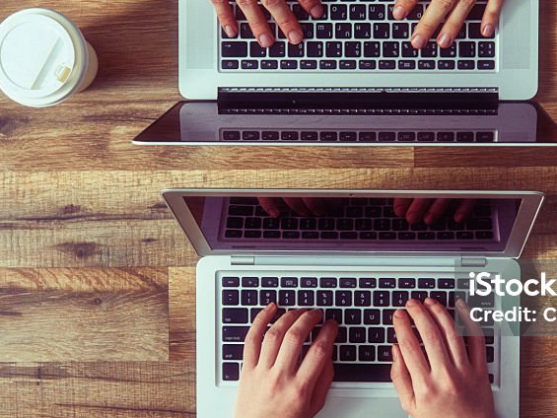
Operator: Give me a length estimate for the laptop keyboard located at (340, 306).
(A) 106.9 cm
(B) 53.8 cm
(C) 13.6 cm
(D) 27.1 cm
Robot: D
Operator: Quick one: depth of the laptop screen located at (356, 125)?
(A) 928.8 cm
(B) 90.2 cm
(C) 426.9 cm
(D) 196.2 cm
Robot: B
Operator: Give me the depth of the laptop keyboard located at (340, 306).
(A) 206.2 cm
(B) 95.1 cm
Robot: B
